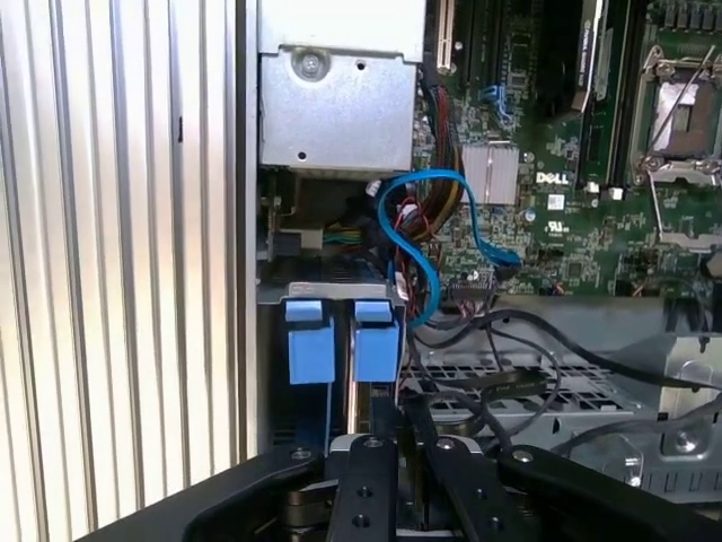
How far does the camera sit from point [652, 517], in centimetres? approximately 7.6 cm
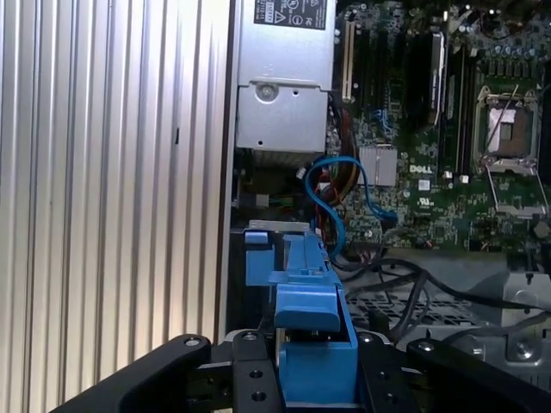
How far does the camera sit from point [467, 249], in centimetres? approximately 40.5 cm
